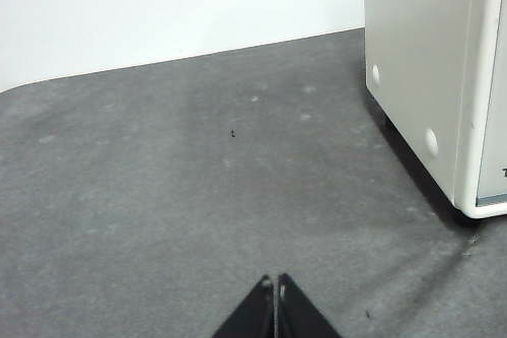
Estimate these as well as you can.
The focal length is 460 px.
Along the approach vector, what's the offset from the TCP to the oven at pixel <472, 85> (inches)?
That'd be 5.1 inches.

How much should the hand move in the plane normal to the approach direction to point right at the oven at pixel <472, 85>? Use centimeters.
It's 9.7 centimeters right and 3.3 centimeters up in the gripper's frame.

